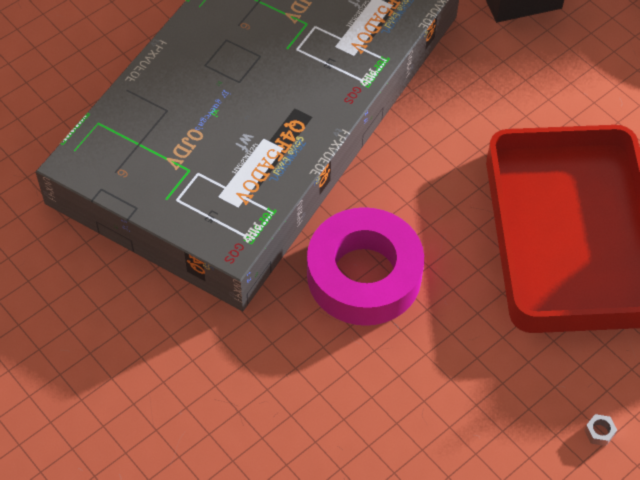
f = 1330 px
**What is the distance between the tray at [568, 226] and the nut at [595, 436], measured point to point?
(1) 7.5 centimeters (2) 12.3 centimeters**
(2)

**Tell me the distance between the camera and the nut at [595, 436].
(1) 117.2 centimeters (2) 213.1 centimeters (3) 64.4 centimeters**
(3)

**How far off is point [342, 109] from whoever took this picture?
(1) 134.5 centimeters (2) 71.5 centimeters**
(2)

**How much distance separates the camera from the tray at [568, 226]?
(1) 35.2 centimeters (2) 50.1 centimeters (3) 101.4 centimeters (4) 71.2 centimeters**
(4)

